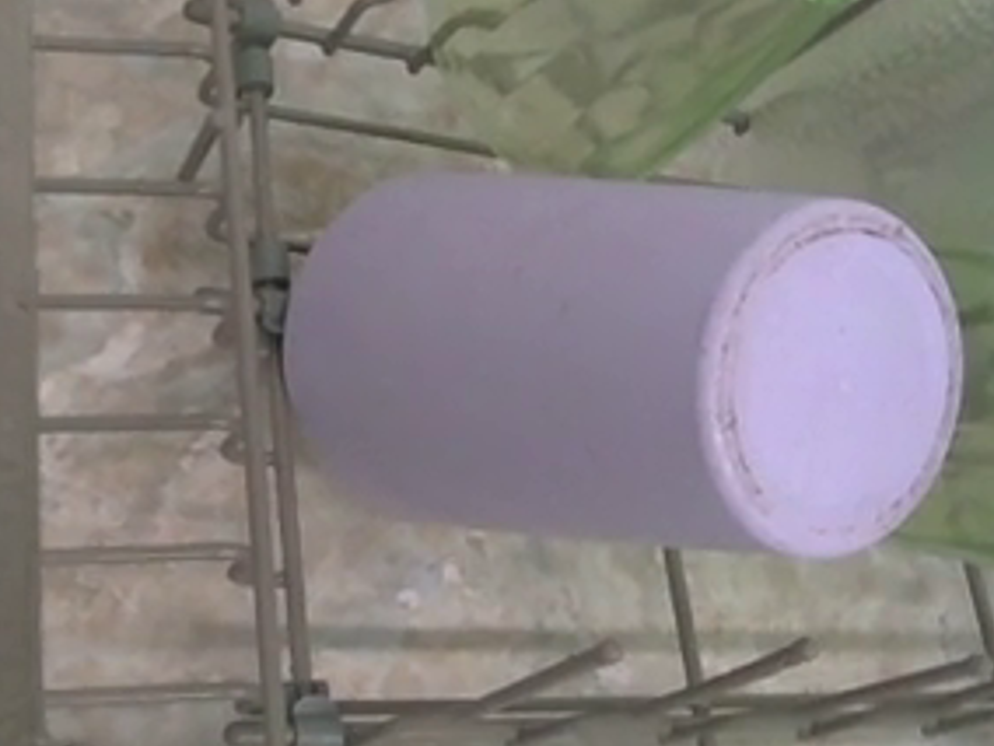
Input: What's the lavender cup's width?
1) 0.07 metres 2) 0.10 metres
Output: 1
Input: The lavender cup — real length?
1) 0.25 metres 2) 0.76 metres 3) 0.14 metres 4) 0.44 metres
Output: 3
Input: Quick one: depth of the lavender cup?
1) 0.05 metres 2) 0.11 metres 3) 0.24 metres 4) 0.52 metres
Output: 3
